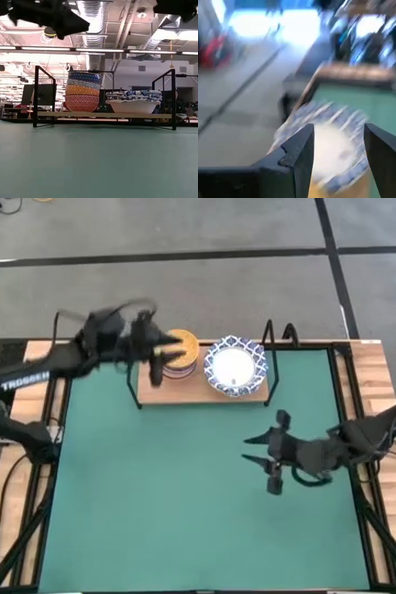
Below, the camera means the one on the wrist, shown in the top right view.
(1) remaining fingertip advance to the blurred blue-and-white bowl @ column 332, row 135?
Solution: 224 millimeters
